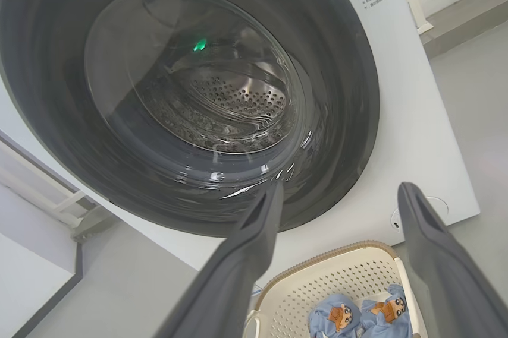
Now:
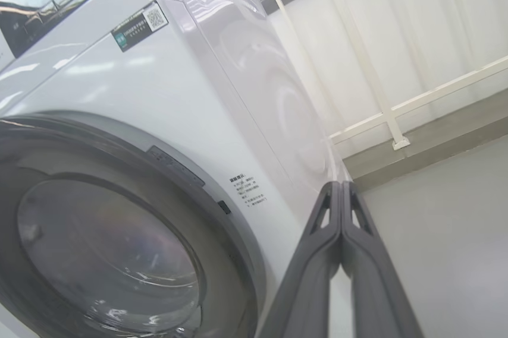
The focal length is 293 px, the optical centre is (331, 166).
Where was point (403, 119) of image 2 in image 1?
[424, 1]
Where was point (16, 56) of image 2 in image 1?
out of view
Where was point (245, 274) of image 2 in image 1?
[372, 81]
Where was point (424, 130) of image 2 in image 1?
[445, 13]
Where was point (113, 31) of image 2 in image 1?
out of view
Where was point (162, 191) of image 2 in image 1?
out of view
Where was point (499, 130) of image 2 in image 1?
out of view
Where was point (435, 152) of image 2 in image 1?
[461, 32]
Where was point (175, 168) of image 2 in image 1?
out of view
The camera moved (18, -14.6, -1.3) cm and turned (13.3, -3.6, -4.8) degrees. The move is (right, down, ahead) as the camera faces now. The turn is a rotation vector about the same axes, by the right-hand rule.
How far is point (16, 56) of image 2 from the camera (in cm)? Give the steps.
Same point in image 1: out of view, so can't triangulate
Estimated depth ≈ 32.8 cm
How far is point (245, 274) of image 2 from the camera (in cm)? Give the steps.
Same point in image 1: (372, 81)
Lens distortion: small
Corrected for the turn = (372, 81) rotated by (-13.3, 3.6, 4.8) degrees = (393, 155)
Disparity in x = 393 - 245 = 148 px
Pixels from centre = 393 - 331 = 62 px
Depth = (focal length × move right - pixels from centre × move ahead) / disparity = (293 × 18 - 62 × (-1.3)) / 148 = (5274 - (-80.6)) / 148 = 5354.6 / 148 = 36.2 cm
